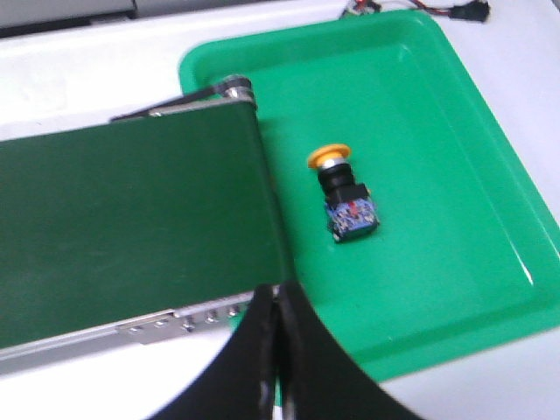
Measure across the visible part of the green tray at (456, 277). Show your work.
True size ≈ 31.6 cm
Edge pixels: (294, 29), (486, 347)
Size in the image = √((486 − 294)² + (347 − 29)²) = 371 px
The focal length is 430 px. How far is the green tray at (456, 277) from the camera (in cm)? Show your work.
Distance = focal length × true size ÷ size in the image = 430 × 31.6 ÷ 371 = 36.6 cm
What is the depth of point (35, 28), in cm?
44.4
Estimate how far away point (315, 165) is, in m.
0.364
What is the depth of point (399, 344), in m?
0.308
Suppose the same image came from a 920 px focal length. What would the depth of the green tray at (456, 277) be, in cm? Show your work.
Distance = focal length × true size ÷ size in the image = 920 × 31.6 ÷ 371 = 78.4 cm
